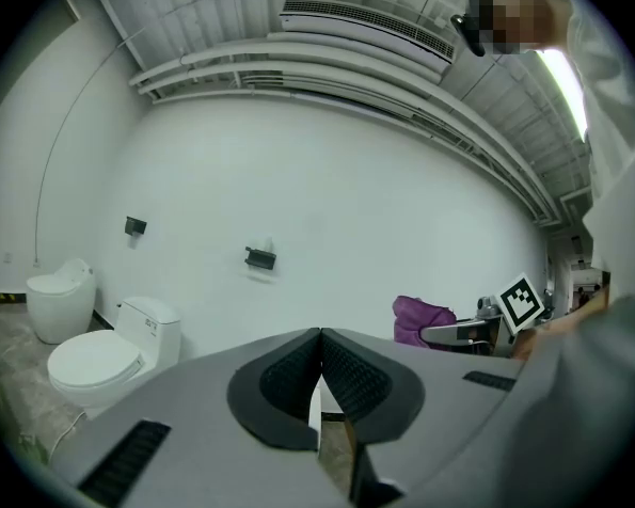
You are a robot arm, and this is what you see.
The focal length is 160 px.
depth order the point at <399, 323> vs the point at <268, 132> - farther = The point at <268, 132>.
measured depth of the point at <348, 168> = 106.1 centimetres.
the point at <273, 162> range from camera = 102.0 centimetres.
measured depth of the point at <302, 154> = 104.4 centimetres.
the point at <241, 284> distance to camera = 92.7 centimetres.
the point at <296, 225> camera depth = 98.8 centimetres.
